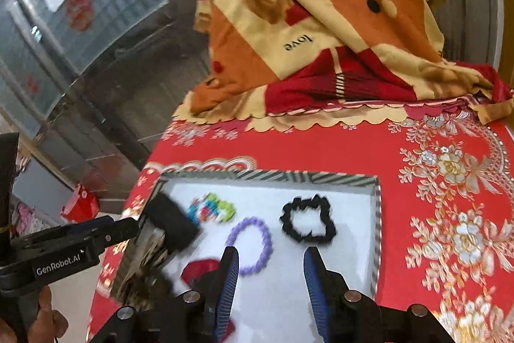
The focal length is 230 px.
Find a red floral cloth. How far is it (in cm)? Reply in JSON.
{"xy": [439, 261], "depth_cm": 18.7}
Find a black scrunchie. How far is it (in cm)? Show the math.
Position in the image: (316, 201)
Endpoints: (282, 227), (329, 216)
Span in the image = sqrt((329 - 282)^2 + (227 - 216)^2) = 48 px
Real span ≈ 5.6 cm
Depth = focal length * real span / span in the image = 230 * 5.6 / 48 = 26.8 cm
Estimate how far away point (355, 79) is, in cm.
34.8
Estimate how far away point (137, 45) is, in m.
0.56
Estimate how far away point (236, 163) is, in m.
0.36
